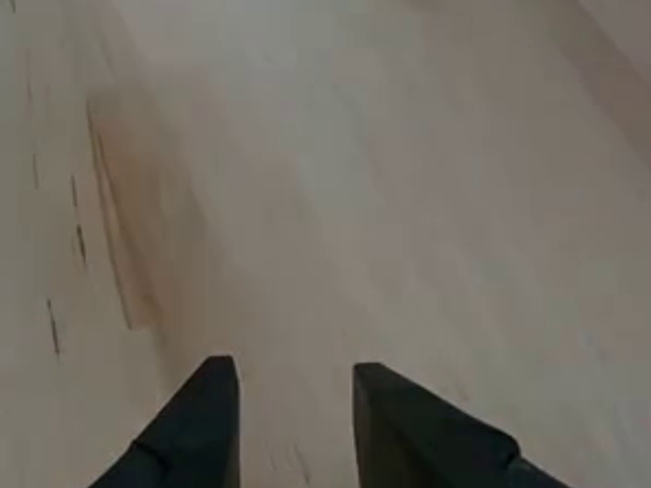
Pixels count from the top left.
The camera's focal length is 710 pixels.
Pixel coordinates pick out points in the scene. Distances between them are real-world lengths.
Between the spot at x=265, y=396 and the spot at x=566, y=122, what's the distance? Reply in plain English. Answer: The estimated distance from the spot at x=566, y=122 to the spot at x=265, y=396 is 10.4 cm.
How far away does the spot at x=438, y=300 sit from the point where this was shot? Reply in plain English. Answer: From the lens, the spot at x=438, y=300 is about 16.2 cm away.
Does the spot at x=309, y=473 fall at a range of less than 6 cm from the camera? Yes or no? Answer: No.
